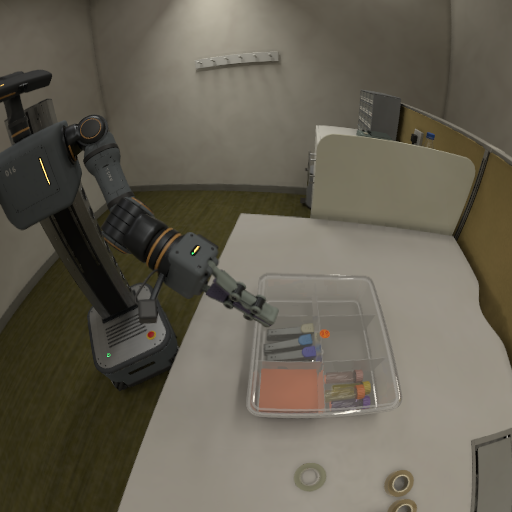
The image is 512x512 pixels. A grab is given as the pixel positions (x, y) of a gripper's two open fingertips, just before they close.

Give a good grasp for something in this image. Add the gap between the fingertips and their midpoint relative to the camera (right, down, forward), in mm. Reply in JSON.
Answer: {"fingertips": [[392, 498], [399, 463]], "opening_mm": 58, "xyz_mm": [202, 324, 205]}

